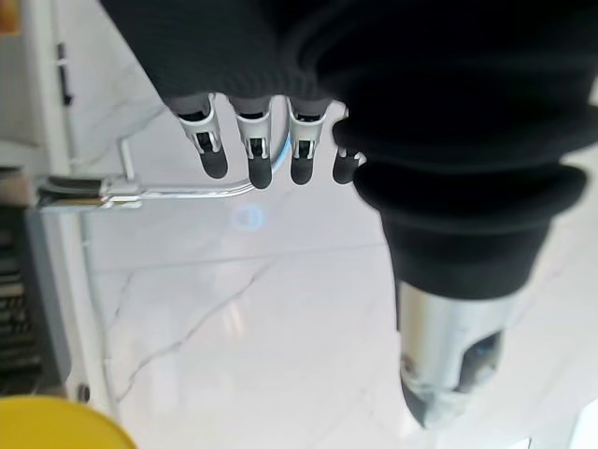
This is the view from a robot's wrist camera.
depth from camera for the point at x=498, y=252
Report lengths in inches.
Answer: About 1.9 inches.
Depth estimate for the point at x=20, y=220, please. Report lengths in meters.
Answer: About 0.278 meters.
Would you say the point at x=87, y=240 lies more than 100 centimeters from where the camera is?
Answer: No.
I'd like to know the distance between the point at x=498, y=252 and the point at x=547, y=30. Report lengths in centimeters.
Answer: About 3.1 centimeters.
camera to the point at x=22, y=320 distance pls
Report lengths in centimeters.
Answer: About 30.1 centimeters.
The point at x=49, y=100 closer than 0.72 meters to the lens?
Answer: Yes.
